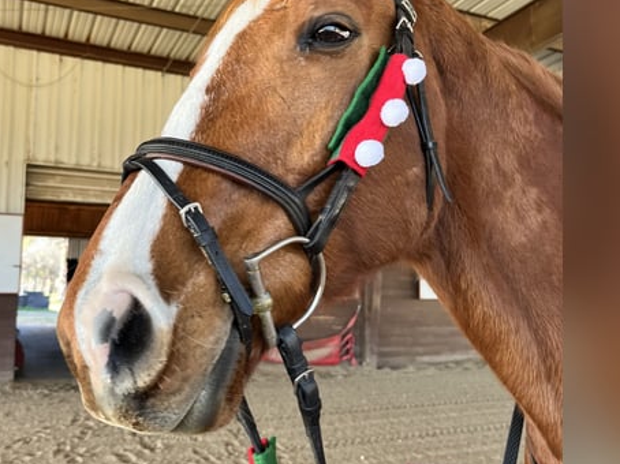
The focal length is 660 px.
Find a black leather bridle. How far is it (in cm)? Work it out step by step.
Pixel: (272, 182)
Opposite edges: (204, 250), (417, 18)
Apparent size = √((417 − 204)² + (250 − 18)²) = 315 px
Physical size ≈ 38.0 cm
Depth = focal length × physical size ÷ apparent size = 660 × 38.0 ÷ 315 = 79.6 cm
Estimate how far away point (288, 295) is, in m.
0.818
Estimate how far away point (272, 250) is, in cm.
78.7
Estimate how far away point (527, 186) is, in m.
0.905
